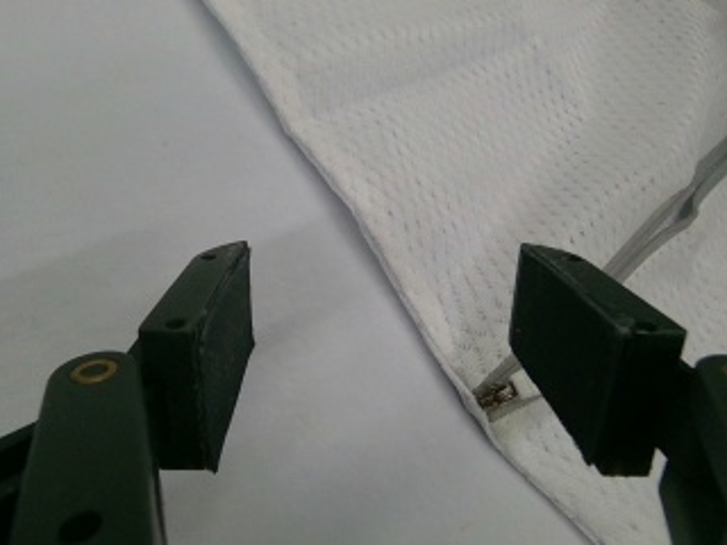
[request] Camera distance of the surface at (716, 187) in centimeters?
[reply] Close to 25.4 cm.
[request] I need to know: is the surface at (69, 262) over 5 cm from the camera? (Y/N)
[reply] Y.
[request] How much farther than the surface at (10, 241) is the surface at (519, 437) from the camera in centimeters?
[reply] Looks like 3.6 cm.
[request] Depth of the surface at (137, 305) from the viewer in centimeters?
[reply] Looks like 13.2 cm.
